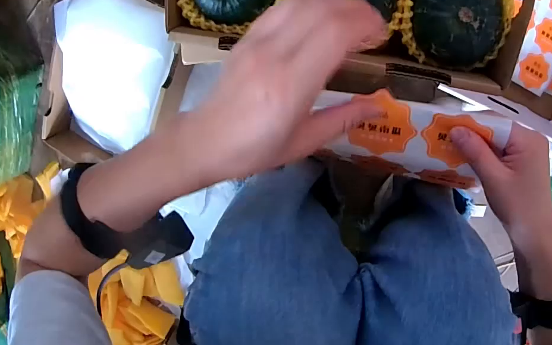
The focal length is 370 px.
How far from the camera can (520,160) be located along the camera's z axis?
0.747 feet

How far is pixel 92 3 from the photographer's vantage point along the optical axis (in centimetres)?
50.8

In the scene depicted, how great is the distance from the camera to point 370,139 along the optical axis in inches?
11.64

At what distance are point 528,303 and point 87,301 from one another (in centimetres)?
39.7

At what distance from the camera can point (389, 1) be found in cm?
26.6

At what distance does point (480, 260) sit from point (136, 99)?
1.935 feet

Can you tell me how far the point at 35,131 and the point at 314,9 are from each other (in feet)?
2.704

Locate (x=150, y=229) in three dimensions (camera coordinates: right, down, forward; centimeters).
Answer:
(-10.8, 5.1, 30.0)

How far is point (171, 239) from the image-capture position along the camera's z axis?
0.983 ft

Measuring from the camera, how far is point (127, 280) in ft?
2.623

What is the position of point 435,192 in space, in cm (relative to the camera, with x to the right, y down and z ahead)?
(15.7, 2.3, 34.0)

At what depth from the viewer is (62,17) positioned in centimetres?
51.2

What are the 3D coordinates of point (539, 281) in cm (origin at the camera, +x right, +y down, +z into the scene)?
(22.8, 10.7, 25.4)

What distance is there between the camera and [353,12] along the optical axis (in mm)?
187

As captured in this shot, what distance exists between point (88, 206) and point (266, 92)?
16.1 centimetres

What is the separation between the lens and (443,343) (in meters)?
0.178
